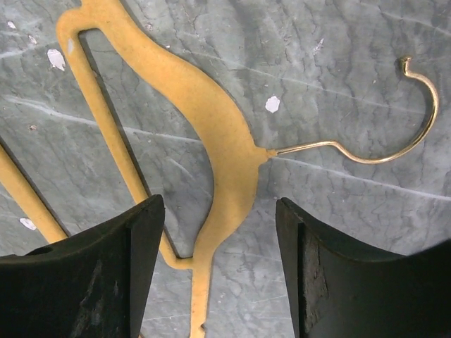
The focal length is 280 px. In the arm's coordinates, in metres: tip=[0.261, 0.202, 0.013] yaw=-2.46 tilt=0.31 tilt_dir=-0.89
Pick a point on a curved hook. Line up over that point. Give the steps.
Curved hook: pixel (404, 61)
Spot straight below the gripper: (225, 192)
Offset right in the picture ≈ 0.076 m
Offset up in the picture ≈ 0.070 m
Picture right, in the arm's axes = (cos(yaw), sin(yaw)) = (cos(-2.46), sin(-2.46)) = (-0.777, -0.630)
Picture up, in the arm's axes = (-sin(yaw), cos(yaw)) = (0.630, -0.777)
Move = offset right × picture right + offset up × picture up = 0.076 × (-0.777, -0.630) + 0.070 × (0.630, -0.777) = (-0.015, -0.102) m
Target = tip + move = (0.261, 0.202) + (-0.015, -0.102) = (0.246, 0.100) m
Length of the move = √((-0.015)² + (-0.102)²) = 0.103 m
Lined up to begin with (within 0.02 m)? 0.103 ≥ 0.02, so no
